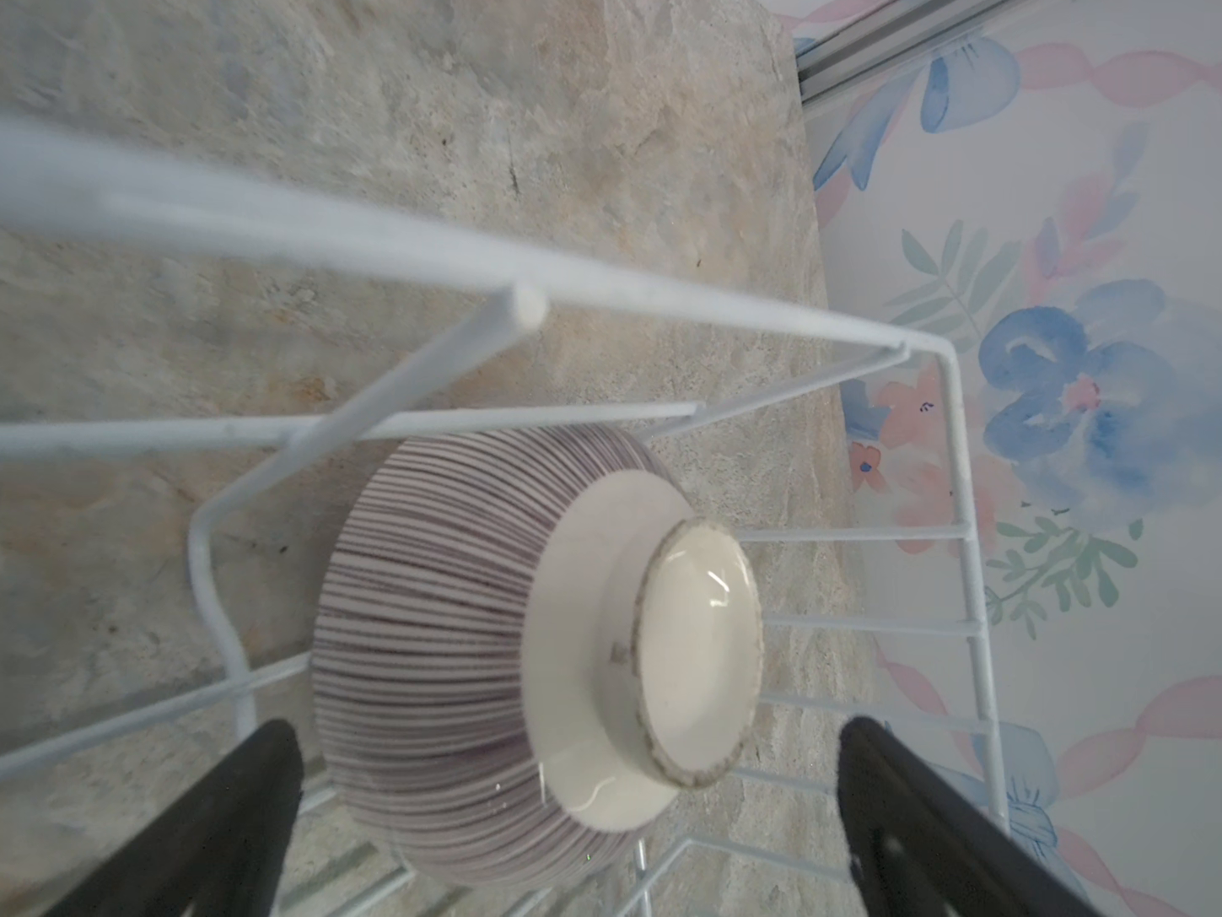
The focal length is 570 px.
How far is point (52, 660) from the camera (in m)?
0.108
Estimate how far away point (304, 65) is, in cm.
15.4
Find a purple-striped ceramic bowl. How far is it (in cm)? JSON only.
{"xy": [541, 623], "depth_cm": 10.2}
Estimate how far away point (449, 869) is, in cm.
10.5
